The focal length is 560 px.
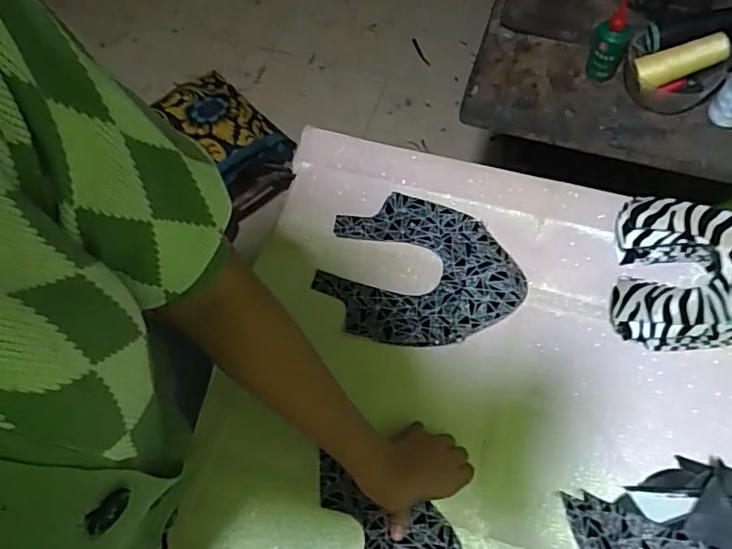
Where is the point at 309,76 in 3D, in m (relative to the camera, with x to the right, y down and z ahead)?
(-0.191, -0.681, 1.942)

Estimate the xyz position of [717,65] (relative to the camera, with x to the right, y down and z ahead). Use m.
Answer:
(0.467, -0.278, 0.709)

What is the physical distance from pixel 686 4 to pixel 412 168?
1.570 feet

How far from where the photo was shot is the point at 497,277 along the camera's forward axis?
647 mm

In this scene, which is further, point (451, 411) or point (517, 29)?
point (517, 29)

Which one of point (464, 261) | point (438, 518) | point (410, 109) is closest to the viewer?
point (438, 518)

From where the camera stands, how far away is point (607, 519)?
0.525m

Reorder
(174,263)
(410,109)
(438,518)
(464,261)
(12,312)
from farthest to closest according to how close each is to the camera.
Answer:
(410,109) > (464,261) > (438,518) > (174,263) > (12,312)

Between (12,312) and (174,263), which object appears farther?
(174,263)

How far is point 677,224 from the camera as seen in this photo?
0.592 m

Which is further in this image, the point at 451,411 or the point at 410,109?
the point at 410,109

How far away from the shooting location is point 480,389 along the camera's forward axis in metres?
0.602

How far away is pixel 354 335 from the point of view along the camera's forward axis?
64.0 centimetres

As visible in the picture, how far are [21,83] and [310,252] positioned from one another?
1.617 feet

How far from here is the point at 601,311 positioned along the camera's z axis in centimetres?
62.7

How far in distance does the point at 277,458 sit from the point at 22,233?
42.5 cm

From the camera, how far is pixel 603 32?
71.1cm

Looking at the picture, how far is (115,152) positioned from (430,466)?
1.224 ft

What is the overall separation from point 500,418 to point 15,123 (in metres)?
0.506

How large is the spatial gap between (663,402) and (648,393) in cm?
1.7

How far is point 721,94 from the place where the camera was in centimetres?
70.0

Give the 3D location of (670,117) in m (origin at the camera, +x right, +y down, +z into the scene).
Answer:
(0.422, -0.218, 0.744)

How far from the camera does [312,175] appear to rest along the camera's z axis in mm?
740
